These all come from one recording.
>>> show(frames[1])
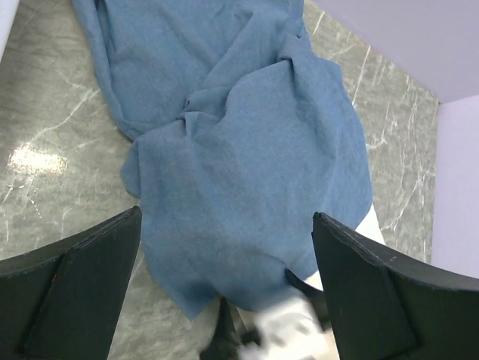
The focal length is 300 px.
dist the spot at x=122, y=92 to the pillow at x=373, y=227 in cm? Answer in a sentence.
Measured in 3D, the distance from the spot at x=122, y=92 to the pillow at x=373, y=227 is 42.7 centimeters.
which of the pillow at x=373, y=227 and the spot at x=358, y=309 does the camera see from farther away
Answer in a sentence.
When the pillow at x=373, y=227 and the spot at x=358, y=309 are compared by camera distance, the farther is the pillow at x=373, y=227.
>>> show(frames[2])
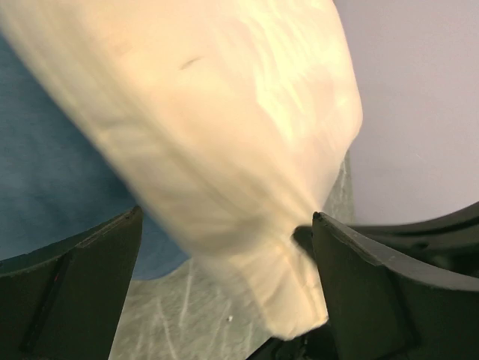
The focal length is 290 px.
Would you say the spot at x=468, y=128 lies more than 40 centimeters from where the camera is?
Yes.
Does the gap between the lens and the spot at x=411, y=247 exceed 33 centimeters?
No.
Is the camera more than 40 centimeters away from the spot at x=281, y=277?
No.
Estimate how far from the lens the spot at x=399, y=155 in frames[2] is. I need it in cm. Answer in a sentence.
Relative to the camera, the spot at x=399, y=155 in frames[2] sits at a depth of 63.0 centimeters.
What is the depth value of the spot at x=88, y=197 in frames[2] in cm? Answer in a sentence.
The spot at x=88, y=197 in frames[2] lies at roughly 25.7 centimeters from the camera.
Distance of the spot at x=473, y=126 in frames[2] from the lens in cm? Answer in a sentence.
Seen from the camera, the spot at x=473, y=126 in frames[2] lies at a depth of 53.6 centimeters.
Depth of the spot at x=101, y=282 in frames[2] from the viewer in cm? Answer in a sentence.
The range from the camera to the spot at x=101, y=282 in frames[2] is 10.6 centimeters.
